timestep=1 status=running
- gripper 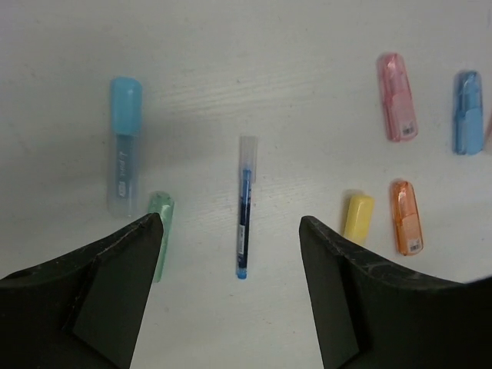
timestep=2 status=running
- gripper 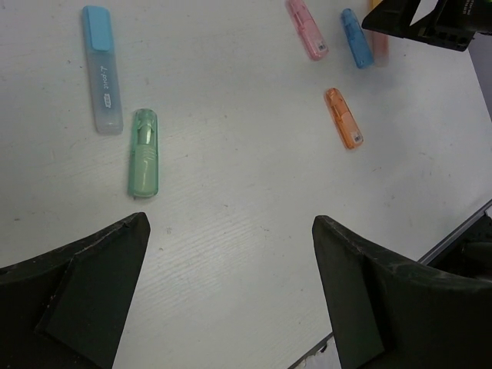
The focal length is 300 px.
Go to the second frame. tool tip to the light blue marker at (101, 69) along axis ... 173 mm
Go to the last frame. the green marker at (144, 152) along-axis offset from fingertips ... 123 mm
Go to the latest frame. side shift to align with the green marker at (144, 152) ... Left 86 mm
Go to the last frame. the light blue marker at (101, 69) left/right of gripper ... Left
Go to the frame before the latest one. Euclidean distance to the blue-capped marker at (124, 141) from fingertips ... 146 mm
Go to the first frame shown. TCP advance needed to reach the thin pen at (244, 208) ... 86 mm
